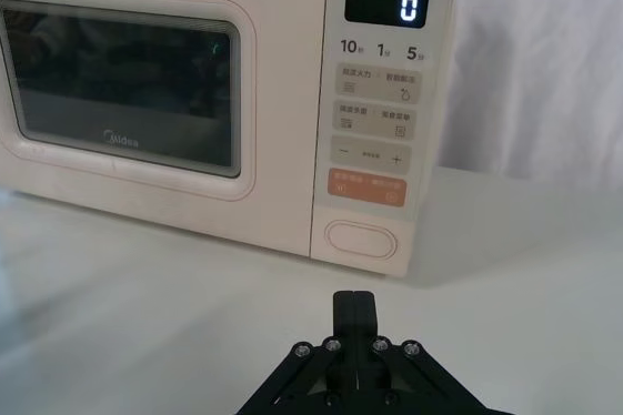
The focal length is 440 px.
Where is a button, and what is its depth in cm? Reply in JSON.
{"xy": [361, 236], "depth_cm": 34.4}
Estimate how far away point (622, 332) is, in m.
0.333
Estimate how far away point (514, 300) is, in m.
0.358
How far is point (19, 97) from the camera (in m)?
0.389
